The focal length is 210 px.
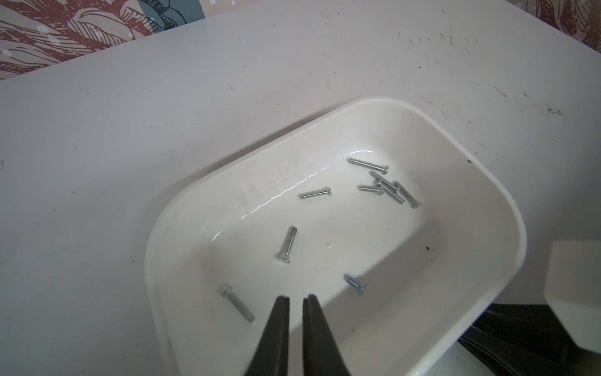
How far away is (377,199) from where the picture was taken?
22.5 centimetres

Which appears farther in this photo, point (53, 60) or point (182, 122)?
point (53, 60)

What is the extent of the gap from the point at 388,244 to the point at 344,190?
0.214 ft

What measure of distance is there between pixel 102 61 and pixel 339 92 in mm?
358

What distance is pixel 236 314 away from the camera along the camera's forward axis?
17.6cm

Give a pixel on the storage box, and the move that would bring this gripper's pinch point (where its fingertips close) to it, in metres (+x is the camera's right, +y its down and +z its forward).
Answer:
(455, 156), offset (0.136, -0.073, 0.086)

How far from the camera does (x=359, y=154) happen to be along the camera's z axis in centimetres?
24.7

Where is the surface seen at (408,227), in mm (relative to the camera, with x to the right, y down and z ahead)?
(112, 40, 212)

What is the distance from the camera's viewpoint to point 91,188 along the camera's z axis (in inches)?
9.00

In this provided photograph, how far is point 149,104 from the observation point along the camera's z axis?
0.283 meters

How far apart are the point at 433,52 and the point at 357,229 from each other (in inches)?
12.54

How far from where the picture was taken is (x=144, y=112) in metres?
0.276

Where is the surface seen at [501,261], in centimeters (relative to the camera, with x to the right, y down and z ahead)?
(14.3, 5.1, 14.7)

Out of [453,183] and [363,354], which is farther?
[453,183]

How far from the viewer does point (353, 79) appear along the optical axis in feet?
1.016

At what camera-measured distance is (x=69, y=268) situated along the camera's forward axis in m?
0.193

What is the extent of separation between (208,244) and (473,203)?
23.9 cm
